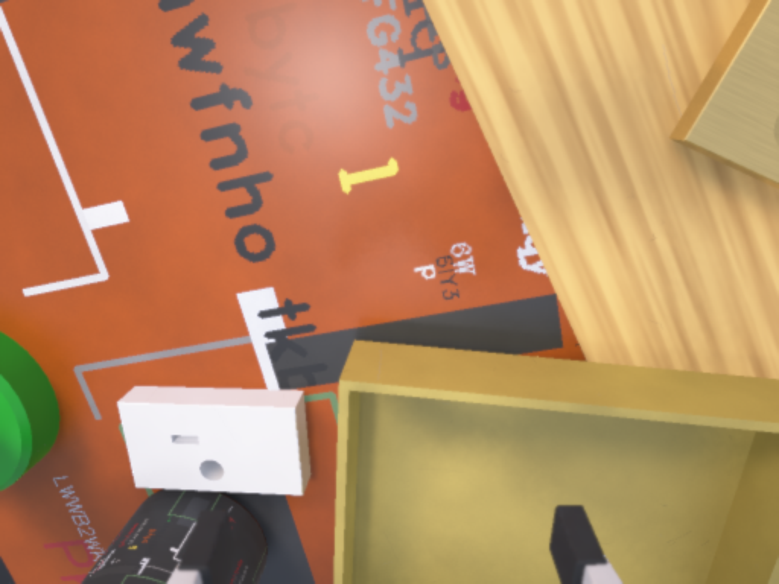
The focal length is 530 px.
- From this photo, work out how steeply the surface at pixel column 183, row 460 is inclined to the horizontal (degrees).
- approximately 0 degrees
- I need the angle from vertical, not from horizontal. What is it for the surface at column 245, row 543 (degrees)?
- approximately 0 degrees
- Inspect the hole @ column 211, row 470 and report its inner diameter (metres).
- approximately 0.012 m
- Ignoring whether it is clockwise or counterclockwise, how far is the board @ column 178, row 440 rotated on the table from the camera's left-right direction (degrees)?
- approximately 1 degree
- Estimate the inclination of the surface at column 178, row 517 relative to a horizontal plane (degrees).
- approximately 90 degrees
